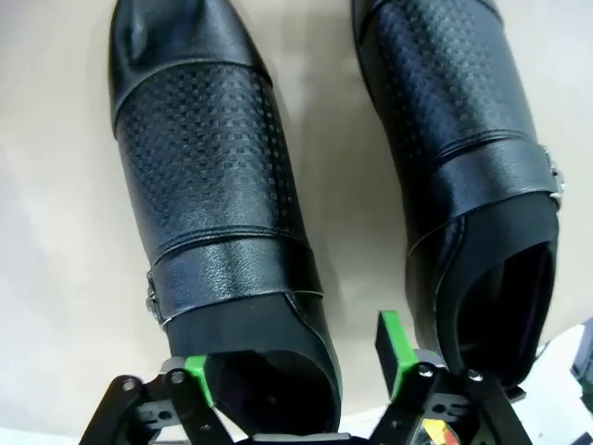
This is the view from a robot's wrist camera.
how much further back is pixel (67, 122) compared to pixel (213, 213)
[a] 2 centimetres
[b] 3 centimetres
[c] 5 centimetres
c
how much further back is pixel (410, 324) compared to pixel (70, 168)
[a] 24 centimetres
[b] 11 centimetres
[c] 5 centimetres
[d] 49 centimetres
c
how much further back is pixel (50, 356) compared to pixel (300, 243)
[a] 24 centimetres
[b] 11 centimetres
b
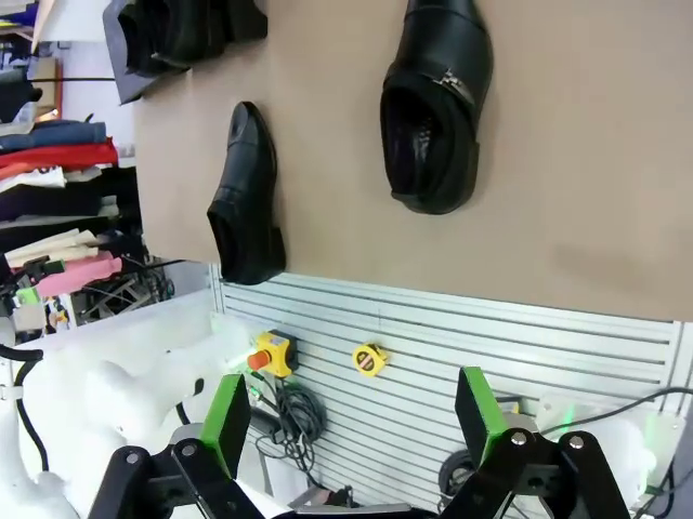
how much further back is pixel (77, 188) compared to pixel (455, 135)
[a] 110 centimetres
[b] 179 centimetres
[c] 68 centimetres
a
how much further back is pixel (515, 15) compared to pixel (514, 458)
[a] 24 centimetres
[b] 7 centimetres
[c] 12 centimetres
a
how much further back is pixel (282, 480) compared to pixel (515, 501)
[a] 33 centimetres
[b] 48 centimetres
b
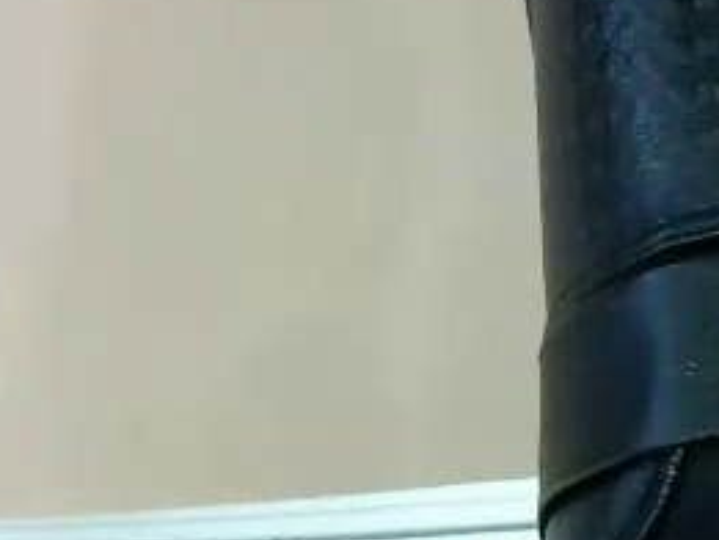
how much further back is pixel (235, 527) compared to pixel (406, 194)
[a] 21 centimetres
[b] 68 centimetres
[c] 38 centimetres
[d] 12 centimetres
a
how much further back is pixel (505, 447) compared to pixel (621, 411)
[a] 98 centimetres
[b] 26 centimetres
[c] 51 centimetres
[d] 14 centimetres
b
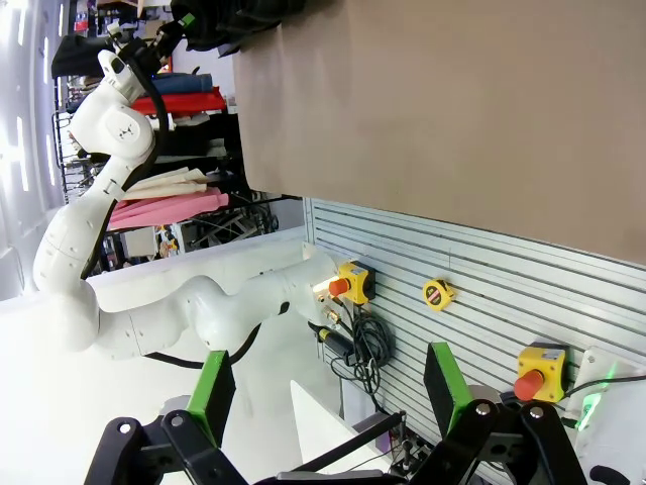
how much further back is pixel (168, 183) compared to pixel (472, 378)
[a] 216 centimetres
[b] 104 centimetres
b
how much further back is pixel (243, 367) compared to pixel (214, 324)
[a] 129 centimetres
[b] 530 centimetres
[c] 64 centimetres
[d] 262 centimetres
a
